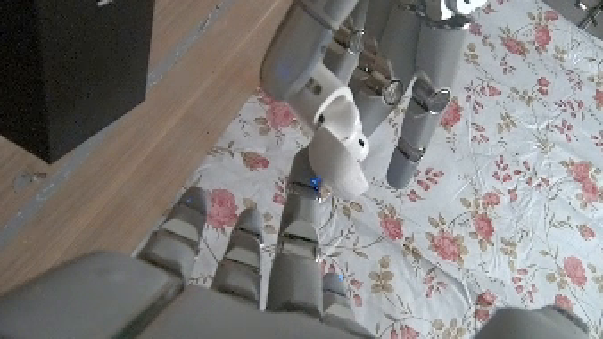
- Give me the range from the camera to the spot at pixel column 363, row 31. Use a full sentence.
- Along the camera's viewing axis, the spot at pixel column 363, row 31 is 9 inches out.
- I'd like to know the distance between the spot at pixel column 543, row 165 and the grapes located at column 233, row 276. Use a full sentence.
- The camera can't see the grapes from here.
